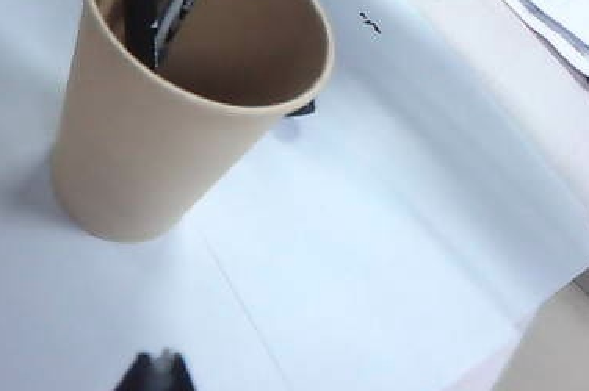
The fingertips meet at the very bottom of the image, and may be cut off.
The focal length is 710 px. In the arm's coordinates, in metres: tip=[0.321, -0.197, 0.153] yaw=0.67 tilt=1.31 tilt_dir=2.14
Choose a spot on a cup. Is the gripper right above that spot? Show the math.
Cup: pixel (144, 143)
Spot straight below the gripper: below the image
Error right in the image ≈ 0.005 m
Error up in the image ≈ 0.089 m
Image right, in the arm's axes = (cos(yaw), sin(yaw)) = (cos(0.67), sin(0.67)) = (0.784, 0.621)
Image up, in the arm's axes = (-sin(yaw), cos(yaw)) = (-0.621, 0.784)
Move = error right × image right + error up × image up = 0.005 × (0.784, 0.621) + 0.089 × (-0.621, 0.784) = (-0.051, 0.073) m
New position = tip + move = (0.321, -0.197) + (-0.051, 0.073) = (0.270, -0.124) m
Length of the move = √((-0.051)² + 0.073²) = 0.089 m
Lined up (within 0.02 m)? 0.089 ≥ 0.02, so no
